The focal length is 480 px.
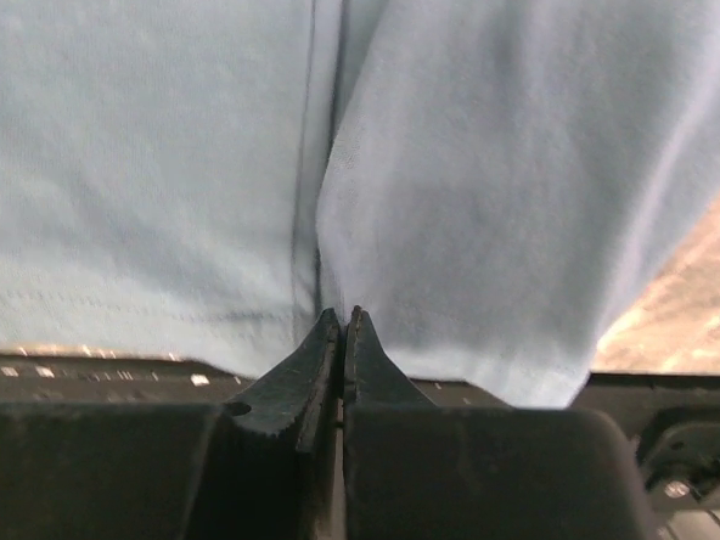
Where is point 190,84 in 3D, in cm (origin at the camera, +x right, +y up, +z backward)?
(-4.5, 4.9, -12.5)

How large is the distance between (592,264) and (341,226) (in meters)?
0.09

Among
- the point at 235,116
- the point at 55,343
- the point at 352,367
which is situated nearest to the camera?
the point at 352,367

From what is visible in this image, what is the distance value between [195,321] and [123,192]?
0.05 meters

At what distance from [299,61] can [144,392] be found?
12.9 cm

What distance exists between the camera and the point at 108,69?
122 mm

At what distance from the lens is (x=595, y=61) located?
0.13 metres

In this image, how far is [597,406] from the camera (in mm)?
208

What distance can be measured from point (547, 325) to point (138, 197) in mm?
148

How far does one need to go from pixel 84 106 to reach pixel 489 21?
112 millimetres

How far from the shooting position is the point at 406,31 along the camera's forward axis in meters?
0.12

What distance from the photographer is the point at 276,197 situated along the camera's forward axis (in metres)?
0.14

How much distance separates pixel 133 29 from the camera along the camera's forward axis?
117mm

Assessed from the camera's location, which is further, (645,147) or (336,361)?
(645,147)

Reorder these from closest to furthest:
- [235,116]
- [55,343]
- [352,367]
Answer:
[352,367] < [235,116] < [55,343]

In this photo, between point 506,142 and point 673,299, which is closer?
point 506,142

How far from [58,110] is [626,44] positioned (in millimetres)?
156

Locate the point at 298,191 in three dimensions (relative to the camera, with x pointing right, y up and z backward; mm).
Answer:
(-19, 24, -145)

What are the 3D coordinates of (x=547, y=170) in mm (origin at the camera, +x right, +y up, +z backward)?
(59, 31, -150)

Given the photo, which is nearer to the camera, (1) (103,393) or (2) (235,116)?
(2) (235,116)

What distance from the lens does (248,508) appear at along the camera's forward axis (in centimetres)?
4.5

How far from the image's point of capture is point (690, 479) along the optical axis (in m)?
0.23

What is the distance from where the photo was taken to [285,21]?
0.389 feet
